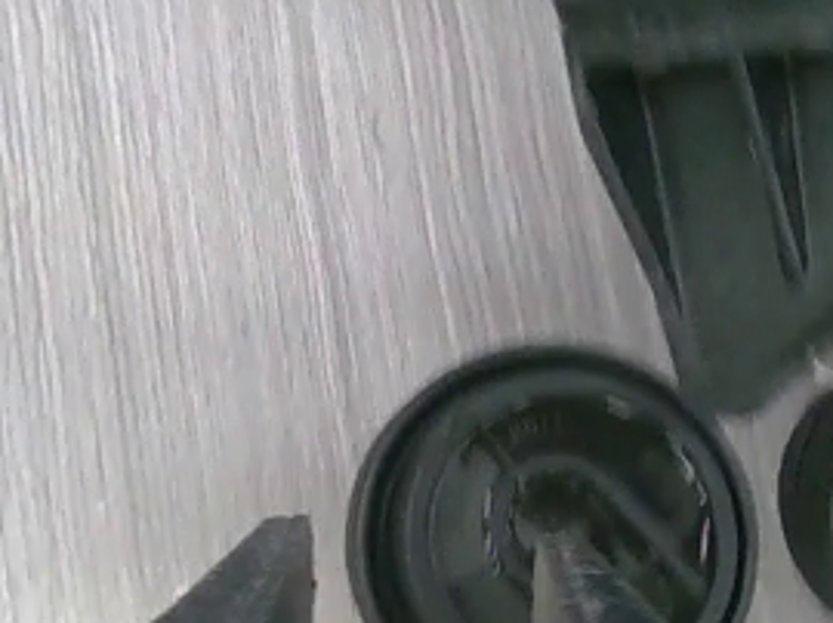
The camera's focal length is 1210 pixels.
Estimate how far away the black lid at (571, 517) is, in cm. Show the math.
Actual size: about 8.4 cm
Edge pixels: (365, 615), (724, 445)
Apparent size = sqrt((724 - 365)^2 + (615 - 445)^2) = 397 px
Depth = focal length * actual size / apparent size = 1210 * 8.4 / 397 = 25.6 cm
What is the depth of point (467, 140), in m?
0.370
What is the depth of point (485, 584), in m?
0.248
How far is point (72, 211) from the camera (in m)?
0.349
